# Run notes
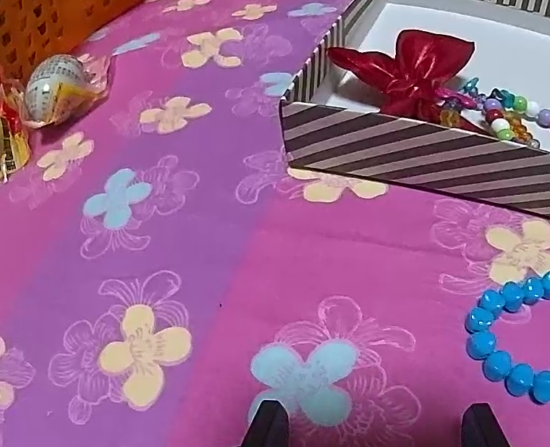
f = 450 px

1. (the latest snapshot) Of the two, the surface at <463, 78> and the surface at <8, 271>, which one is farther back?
the surface at <463, 78>
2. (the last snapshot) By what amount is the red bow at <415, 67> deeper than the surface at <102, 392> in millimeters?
72 mm
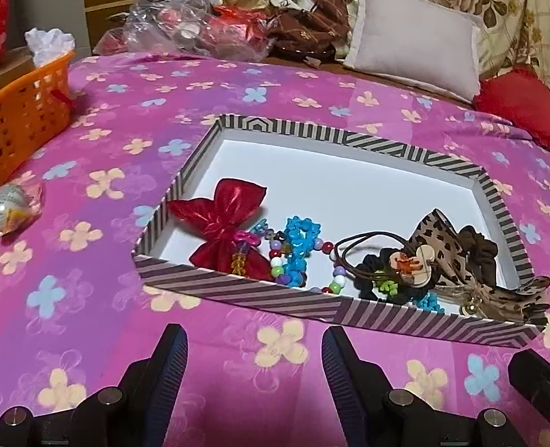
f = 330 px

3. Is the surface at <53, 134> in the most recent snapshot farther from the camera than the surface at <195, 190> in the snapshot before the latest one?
yes
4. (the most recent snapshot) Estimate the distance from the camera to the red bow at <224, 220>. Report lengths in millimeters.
267 mm
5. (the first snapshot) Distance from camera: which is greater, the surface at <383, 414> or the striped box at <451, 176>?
the striped box at <451, 176>
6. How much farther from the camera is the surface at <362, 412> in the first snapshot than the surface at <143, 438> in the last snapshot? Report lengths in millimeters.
68 mm
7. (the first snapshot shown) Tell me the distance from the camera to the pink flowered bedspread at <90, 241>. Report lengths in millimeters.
202 mm
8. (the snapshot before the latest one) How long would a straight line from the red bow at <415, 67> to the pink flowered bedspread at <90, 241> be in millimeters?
186 mm
